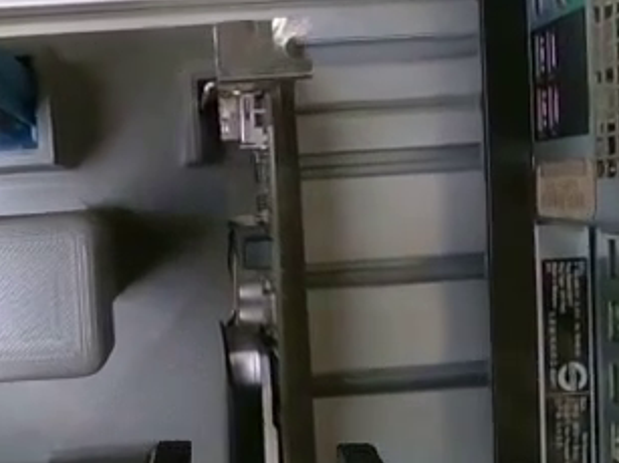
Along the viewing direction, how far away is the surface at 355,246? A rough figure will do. In camera coordinates, the surface at 355,246 has a depth of 29 cm.
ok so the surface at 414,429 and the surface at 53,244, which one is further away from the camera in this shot Of the surface at 414,429 and the surface at 53,244, the more distant from the viewpoint is the surface at 414,429.
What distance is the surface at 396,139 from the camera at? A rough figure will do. Seen from the camera, the surface at 396,139 lies at a depth of 29 cm.
